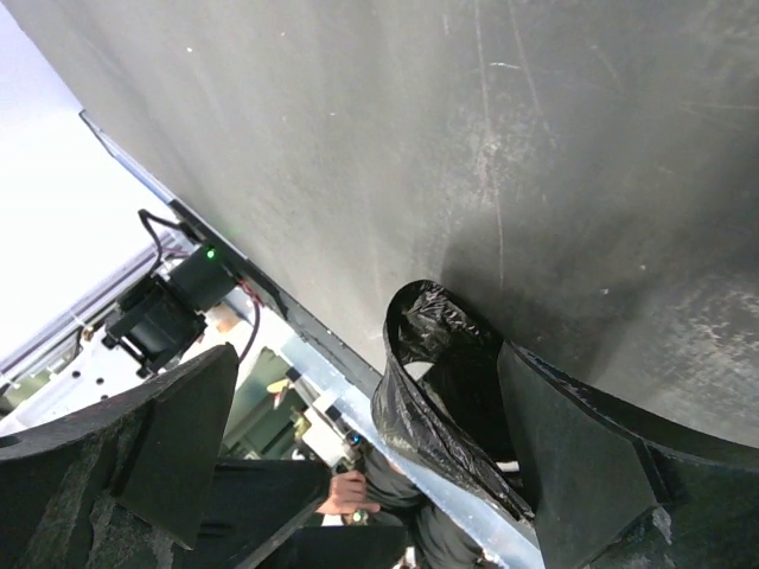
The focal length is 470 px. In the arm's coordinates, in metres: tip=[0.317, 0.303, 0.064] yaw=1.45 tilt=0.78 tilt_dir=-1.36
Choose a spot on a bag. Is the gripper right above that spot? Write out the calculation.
Bag: pixel (444, 417)
Spot straight below the gripper: (463, 254)
Error right in the image ≈ 0.031 m, ignoring height (the point only appears left of the landing spot because of the viewpoint)
Error up in the image ≈ -0.008 m
Image right, in the arm's axes = (cos(yaw), sin(yaw)) = (cos(1.45), sin(1.45)) = (0.121, 0.993)
Image up, in the arm's axes = (-sin(yaw), cos(yaw)) = (-0.993, 0.121)
Move = error right × image right + error up × image up = 0.031 × (0.121, 0.993) + (-0.008) × (-0.993, 0.121) = (0.012, 0.030) m
Goal = tip + move = (0.317, 0.303) + (0.012, 0.030) = (0.329, 0.333) m
Distance to move = √(0.012² + 0.030²) = 0.032 m
Lined up (within 0.02 m)? 0.032 ≥ 0.02, so no
